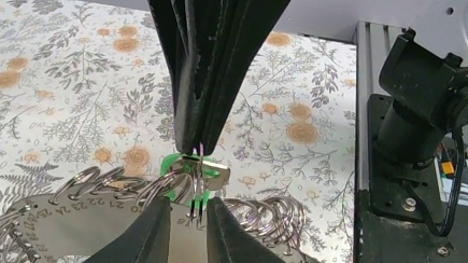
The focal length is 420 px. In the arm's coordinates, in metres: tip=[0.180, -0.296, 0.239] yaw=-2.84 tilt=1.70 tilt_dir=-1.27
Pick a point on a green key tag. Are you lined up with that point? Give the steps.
Green key tag: pixel (170, 165)
Where the gripper would land if lowered straight down: below the picture
Offset right in the picture ≈ -0.006 m
Offset up in the picture ≈ 0.013 m
Picture right, in the arm's axes = (cos(yaw), sin(yaw)) = (cos(-2.84), sin(-2.84)) = (-0.955, -0.297)
Picture up, in the arm's axes = (-sin(yaw), cos(yaw)) = (0.297, -0.955)
Move = offset right · picture right + offset up · picture up = -0.006 · (-0.955, -0.297) + 0.013 · (0.297, -0.955) = (0.010, -0.011) m
Target = tip + move = (0.180, -0.296) + (0.010, -0.011) = (0.190, -0.307) m
Length of the move = √(0.010² + (-0.011)²) = 0.015 m
Lined up (within 0.02 m)? 0.015 < 0.02, so yes
